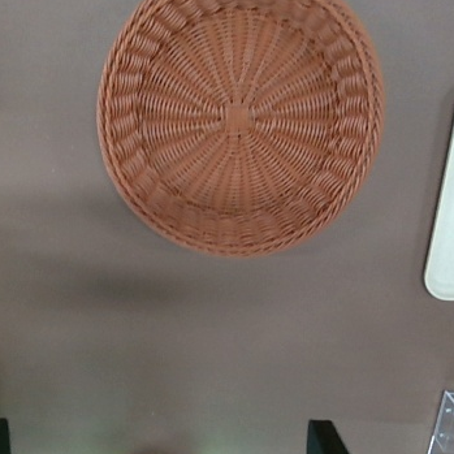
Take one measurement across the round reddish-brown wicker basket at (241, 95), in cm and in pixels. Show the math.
Real span ≈ 29.1 cm
Opposite edges: (98, 107), (383, 107)
Span in the image = 383 − 98 = 285 px
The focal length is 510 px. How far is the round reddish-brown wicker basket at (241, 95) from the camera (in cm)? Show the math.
Distance = focal length × real span ÷ span in the image = 510 × 29.1 ÷ 285 = 52.1 cm
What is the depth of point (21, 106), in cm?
57.0
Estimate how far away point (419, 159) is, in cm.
58.4
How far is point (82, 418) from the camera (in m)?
0.718
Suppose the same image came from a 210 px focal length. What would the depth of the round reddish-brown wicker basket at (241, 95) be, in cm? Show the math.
Distance = focal length × real span ÷ span in the image = 210 × 29.1 ÷ 285 = 21.4 cm
